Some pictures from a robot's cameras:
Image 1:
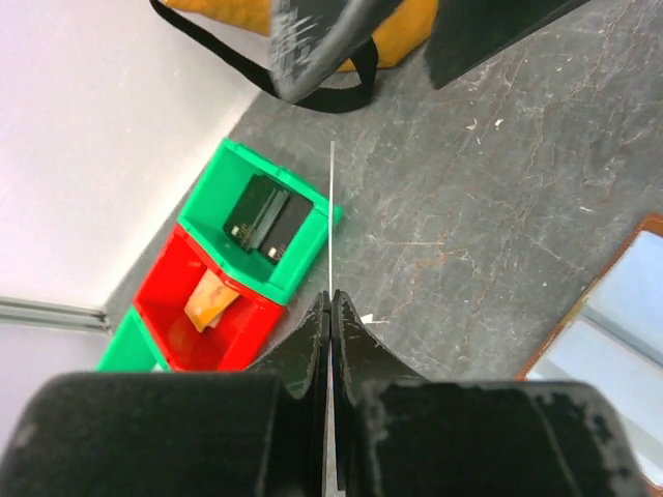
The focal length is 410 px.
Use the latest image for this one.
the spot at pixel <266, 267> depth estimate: 48.1 cm
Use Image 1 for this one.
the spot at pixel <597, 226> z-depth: 30.2 cm
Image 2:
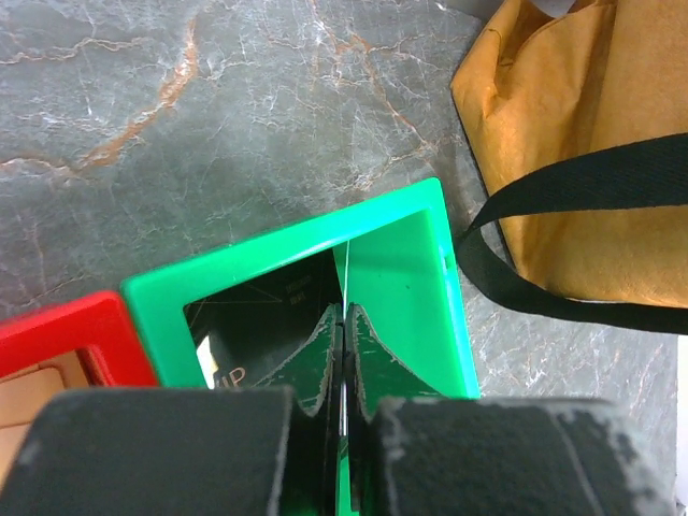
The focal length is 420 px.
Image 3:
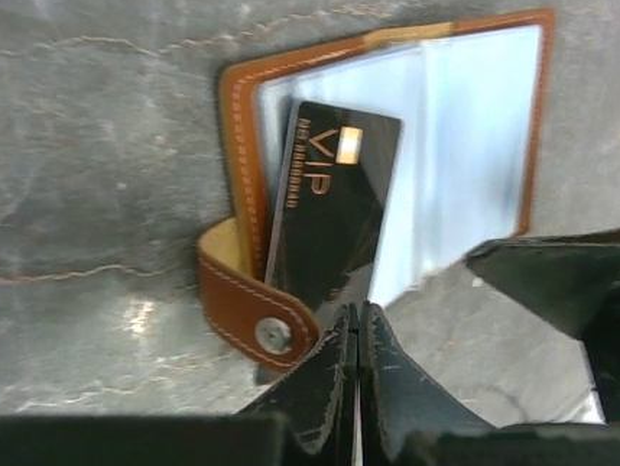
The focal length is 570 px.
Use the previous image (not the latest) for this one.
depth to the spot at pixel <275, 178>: 21.1 cm
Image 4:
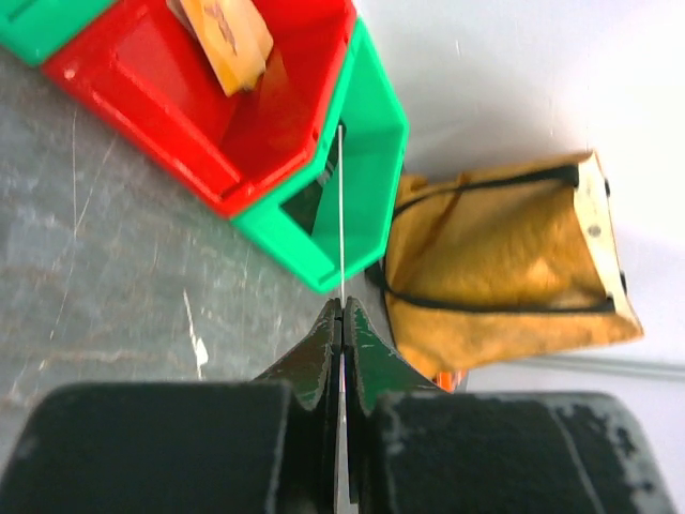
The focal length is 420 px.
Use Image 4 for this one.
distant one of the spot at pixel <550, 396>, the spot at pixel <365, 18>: The spot at pixel <365, 18>
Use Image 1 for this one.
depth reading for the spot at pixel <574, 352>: 28.1 cm
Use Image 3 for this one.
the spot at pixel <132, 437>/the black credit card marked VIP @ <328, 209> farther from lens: The black credit card marked VIP @ <328, 209>
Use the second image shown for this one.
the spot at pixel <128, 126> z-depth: 16.8 cm
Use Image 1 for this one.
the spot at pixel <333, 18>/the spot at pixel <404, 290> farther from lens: The spot at pixel <404, 290>
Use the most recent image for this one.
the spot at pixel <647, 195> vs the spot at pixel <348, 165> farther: The spot at pixel <647, 195>
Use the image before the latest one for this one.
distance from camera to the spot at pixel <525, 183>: 26.6 cm
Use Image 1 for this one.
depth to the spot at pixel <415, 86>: 43.9 cm
